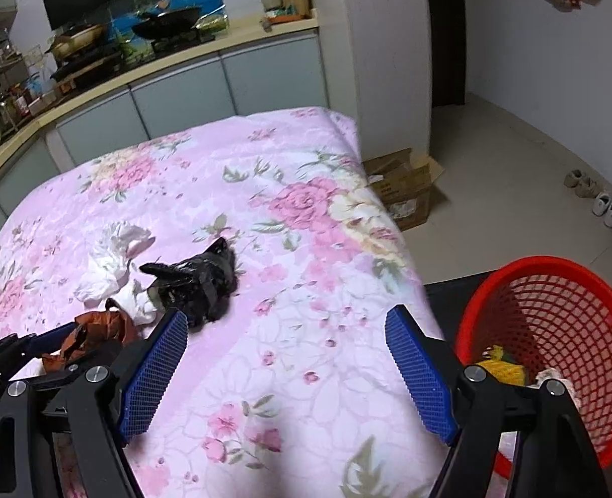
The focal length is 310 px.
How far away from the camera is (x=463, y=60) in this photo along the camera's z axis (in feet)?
5.857

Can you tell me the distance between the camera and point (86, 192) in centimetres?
40.3

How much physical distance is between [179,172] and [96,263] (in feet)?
0.570

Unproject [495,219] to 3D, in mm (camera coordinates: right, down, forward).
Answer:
(821, -115, 1155)

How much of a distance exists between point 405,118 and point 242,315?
1.061 meters

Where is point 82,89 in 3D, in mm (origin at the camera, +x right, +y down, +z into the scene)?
(-941, -666, 925)

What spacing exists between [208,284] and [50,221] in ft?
1.243

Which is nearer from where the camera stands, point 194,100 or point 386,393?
point 386,393

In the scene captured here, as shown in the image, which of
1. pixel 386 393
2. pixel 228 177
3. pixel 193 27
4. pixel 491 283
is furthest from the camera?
pixel 193 27

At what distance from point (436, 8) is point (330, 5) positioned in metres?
1.327

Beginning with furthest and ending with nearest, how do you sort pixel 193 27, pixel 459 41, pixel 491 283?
pixel 459 41, pixel 193 27, pixel 491 283

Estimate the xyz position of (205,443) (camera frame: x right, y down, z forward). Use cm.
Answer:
(-6.0, 12.2, 15.8)

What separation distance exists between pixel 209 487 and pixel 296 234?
210mm

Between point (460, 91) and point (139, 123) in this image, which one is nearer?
point (139, 123)

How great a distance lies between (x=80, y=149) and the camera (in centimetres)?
96.7

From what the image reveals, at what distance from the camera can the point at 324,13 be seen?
0.849 m

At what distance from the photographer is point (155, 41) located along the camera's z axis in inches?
40.00

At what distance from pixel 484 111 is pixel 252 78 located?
182.9 cm

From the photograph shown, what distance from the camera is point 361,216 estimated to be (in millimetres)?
282

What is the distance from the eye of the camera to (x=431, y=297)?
424 millimetres

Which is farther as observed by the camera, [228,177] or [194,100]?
[194,100]

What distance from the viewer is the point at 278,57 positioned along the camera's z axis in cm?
100.2

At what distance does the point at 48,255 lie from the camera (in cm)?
31.5
